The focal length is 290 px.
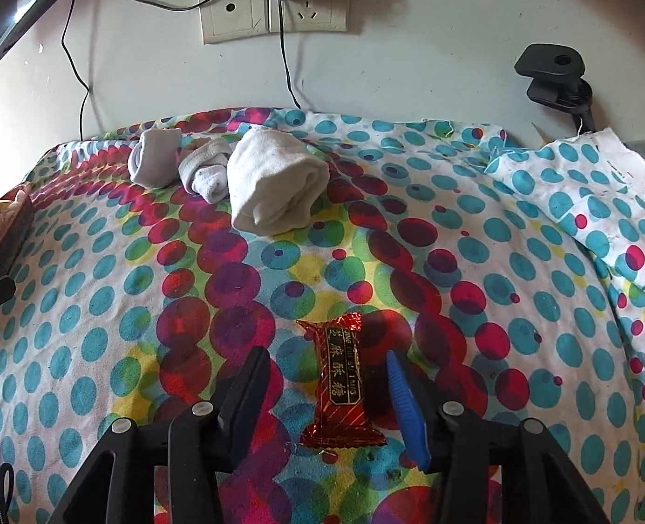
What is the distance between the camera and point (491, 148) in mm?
289

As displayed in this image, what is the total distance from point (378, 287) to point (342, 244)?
0.042 meters

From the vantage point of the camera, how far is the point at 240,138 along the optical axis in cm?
28.2

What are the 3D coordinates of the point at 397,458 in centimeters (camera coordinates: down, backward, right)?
(8.3, -9.8, 3.2)

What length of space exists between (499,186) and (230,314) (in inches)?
10.17

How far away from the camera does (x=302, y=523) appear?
0.259ft

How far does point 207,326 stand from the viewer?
144 millimetres

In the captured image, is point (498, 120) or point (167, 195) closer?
point (167, 195)

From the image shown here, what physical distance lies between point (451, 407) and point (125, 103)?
50.9 centimetres

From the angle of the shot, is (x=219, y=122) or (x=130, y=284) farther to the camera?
(x=219, y=122)

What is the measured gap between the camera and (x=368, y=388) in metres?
0.118

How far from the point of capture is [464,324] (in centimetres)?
14.1

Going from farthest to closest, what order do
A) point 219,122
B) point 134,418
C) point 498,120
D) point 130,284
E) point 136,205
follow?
1. point 219,122
2. point 498,120
3. point 136,205
4. point 130,284
5. point 134,418

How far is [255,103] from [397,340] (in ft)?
1.064

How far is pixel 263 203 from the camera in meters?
0.165

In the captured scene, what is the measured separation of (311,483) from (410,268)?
5.01 inches

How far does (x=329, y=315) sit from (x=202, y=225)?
0.119m

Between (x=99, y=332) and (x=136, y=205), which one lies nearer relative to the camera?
(x=99, y=332)

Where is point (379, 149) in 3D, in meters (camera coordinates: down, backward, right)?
(-0.114, -0.269, 0.057)

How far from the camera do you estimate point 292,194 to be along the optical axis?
0.556ft

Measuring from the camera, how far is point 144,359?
129 millimetres

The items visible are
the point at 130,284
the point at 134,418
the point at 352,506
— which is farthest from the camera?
the point at 130,284

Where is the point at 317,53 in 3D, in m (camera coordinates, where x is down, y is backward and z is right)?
(-0.235, -0.260, -0.006)
